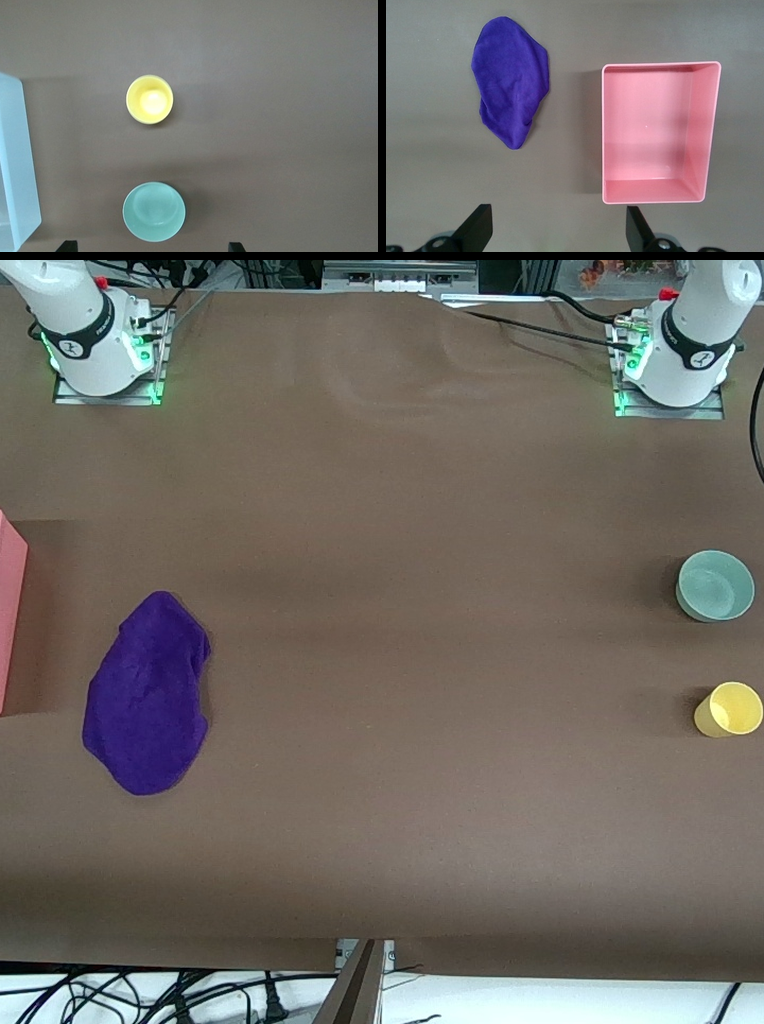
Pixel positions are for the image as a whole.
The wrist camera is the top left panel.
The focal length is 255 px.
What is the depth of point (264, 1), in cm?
46.1
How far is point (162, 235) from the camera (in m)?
0.51
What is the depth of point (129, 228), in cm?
49.9
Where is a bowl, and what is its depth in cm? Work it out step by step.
Pixel: (154, 211)
Edge pixels: (122, 211), (185, 211)
Size in pixels = 185 - 122 = 63 px
True size ≈ 12.4 cm
Depth = focal length × true size / size in pixels = 255 × 12.4 / 63 = 50.2 cm
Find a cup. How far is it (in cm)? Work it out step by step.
Pixel: (149, 99)
Edge pixels: (149, 75), (149, 124)
Size in pixels = 124 - 75 = 49 px
True size ≈ 8.6 cm
Depth = focal length × true size / size in pixels = 255 × 8.6 / 49 = 44.8 cm
